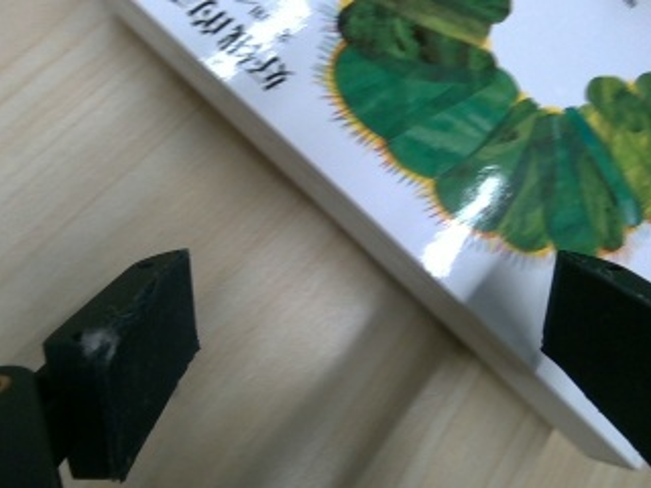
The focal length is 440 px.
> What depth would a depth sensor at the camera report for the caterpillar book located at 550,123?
11.8 centimetres.
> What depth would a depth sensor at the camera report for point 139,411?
6.8 centimetres.
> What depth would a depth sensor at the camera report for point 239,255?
11.5 centimetres.
